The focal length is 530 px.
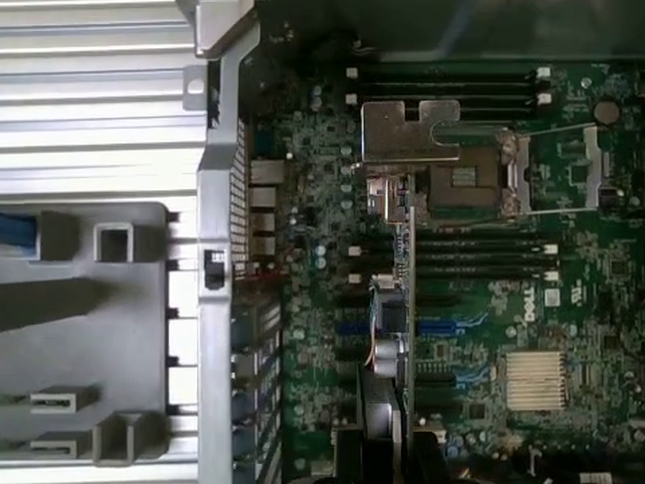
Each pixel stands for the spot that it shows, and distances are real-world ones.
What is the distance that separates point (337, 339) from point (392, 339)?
0.256 metres

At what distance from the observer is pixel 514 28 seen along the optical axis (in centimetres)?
35.4

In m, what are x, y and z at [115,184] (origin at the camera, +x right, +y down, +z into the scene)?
(-0.171, -0.048, 0.446)

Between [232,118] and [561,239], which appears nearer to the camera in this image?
[232,118]

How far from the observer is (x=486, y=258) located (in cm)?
40.4

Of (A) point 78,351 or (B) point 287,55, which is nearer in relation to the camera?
(B) point 287,55

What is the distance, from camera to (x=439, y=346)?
40.5 cm

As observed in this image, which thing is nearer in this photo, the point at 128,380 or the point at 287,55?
the point at 287,55

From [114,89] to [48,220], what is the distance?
0.405ft

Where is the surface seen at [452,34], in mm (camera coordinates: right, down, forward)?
(91, -146, 366)

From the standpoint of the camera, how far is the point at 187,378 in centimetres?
43.7

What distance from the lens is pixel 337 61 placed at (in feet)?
1.325

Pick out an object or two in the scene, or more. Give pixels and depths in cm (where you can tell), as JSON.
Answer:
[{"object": "gpu", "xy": [396, 318], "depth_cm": 15.5}, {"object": "silver bracket", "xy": [405, 132]}, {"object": "processor socket", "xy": [467, 178], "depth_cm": 40.6}]

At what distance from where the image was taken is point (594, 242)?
401 mm

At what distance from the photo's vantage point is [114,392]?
0.433 metres

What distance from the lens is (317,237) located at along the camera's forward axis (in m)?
0.411

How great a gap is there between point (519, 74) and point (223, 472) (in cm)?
34.9

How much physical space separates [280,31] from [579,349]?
32.0 centimetres
